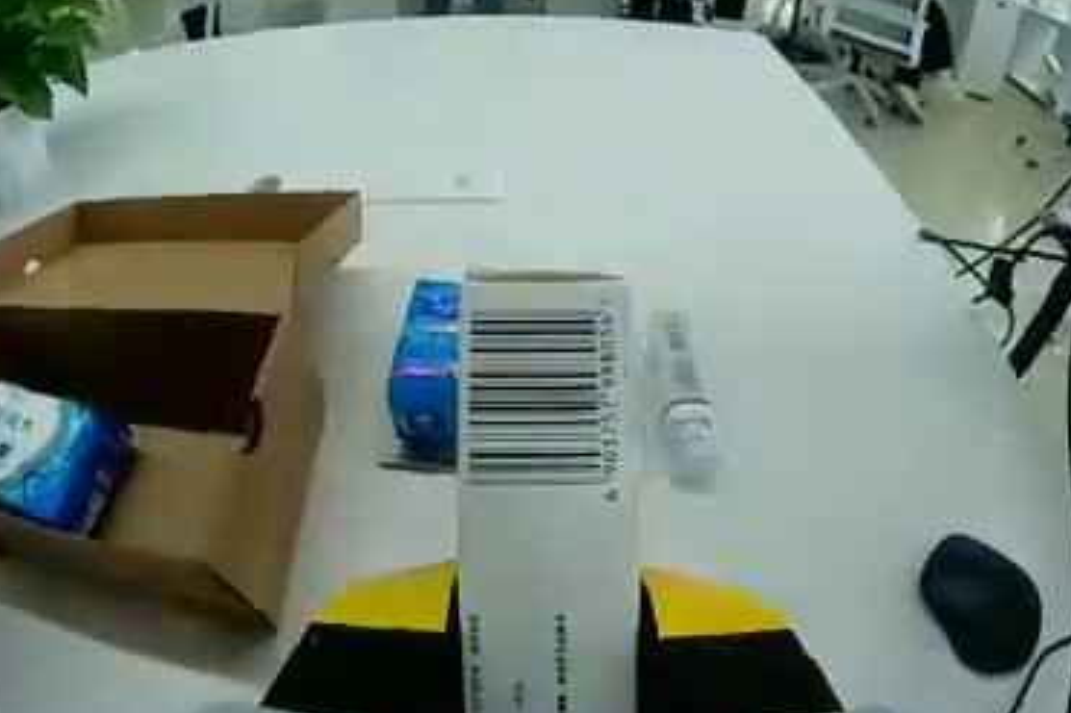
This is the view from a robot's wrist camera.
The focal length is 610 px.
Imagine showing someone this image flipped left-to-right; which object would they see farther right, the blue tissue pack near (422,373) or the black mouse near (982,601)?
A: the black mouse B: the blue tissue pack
B

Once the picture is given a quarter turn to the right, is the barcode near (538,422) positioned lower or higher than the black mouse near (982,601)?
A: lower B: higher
B

